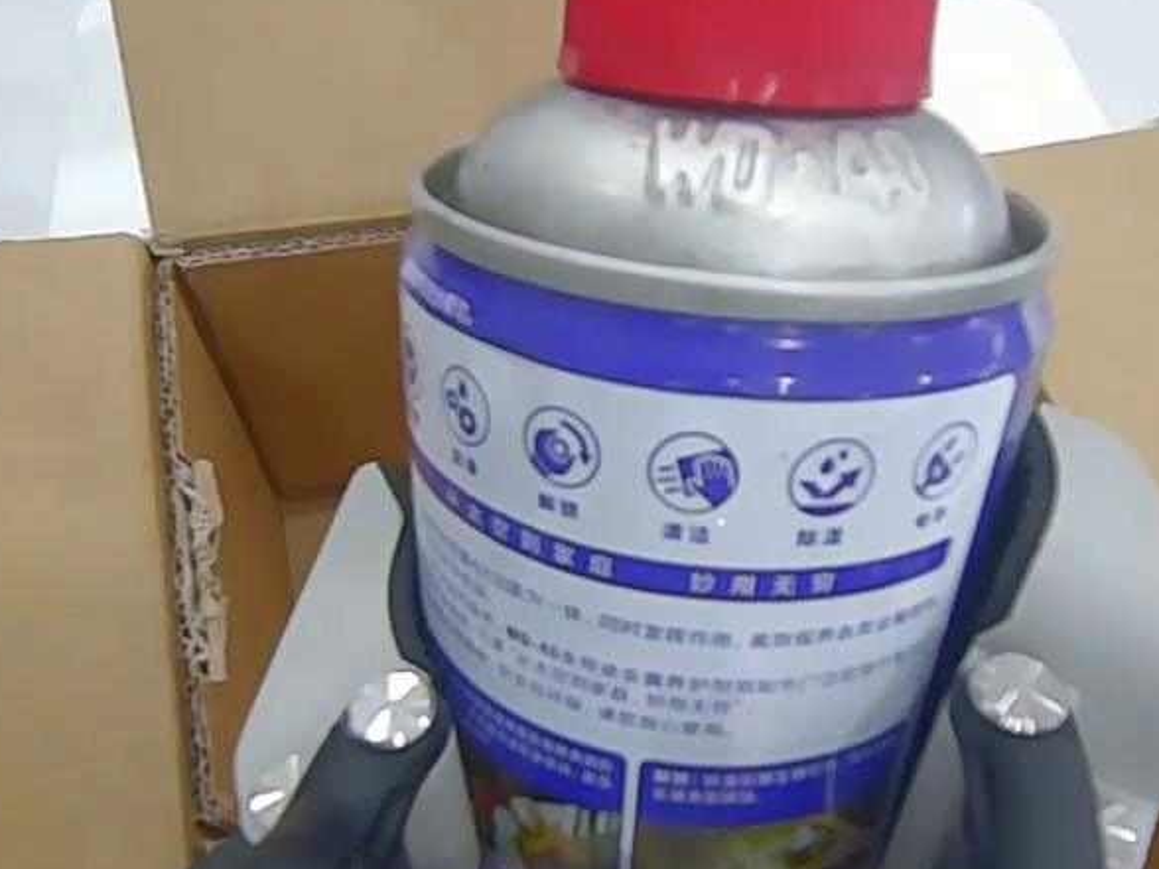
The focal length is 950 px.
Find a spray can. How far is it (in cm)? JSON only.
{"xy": [726, 312], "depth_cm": 7.3}
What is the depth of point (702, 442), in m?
0.076
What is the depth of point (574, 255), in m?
0.073
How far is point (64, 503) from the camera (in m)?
0.207
